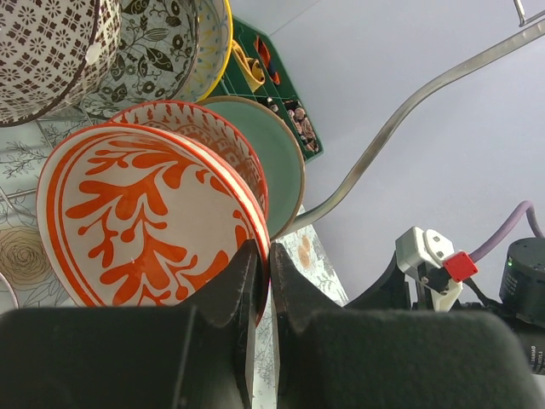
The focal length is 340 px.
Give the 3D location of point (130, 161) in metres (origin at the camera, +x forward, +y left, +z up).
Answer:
(0.157, 0.064, 0.022)

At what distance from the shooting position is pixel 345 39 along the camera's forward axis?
1.971 feet

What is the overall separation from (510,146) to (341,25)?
358 mm

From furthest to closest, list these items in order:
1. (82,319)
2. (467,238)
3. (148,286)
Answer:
(467,238) → (148,286) → (82,319)

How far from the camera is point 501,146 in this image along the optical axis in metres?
0.56

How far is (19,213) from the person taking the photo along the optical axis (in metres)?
0.21

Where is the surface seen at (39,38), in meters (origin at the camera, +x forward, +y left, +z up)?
(0.198, 0.135, 0.101)

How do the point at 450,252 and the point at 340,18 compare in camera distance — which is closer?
the point at 450,252

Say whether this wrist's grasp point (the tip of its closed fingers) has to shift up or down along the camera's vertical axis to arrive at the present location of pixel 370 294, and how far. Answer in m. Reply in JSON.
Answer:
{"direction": "down", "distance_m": 0.081}

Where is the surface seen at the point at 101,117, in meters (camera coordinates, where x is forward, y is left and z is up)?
(0.232, 0.115, 0.063)

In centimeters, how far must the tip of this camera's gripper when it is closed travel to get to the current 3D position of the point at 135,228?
7.0

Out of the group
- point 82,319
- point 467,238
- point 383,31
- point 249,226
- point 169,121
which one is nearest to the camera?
point 82,319

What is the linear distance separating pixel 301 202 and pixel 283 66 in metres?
0.44

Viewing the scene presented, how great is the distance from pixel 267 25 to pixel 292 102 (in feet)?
0.50

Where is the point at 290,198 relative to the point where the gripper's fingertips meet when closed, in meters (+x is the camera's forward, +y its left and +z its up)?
(0.109, -0.021, 0.025)

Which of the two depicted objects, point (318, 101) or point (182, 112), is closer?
point (182, 112)

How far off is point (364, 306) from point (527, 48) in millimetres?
488

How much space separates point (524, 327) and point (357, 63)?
0.49 metres

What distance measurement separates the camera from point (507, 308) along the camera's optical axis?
0.28 metres

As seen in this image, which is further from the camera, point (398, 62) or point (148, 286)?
point (398, 62)

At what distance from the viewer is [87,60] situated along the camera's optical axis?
148 millimetres

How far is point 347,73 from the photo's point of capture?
614mm

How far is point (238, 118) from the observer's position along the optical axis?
0.25m

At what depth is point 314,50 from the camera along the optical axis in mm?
623

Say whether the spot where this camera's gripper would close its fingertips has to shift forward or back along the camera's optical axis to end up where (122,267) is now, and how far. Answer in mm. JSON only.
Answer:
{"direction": "forward", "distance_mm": 22}

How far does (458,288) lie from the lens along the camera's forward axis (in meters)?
0.27

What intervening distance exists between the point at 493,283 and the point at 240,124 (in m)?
0.61
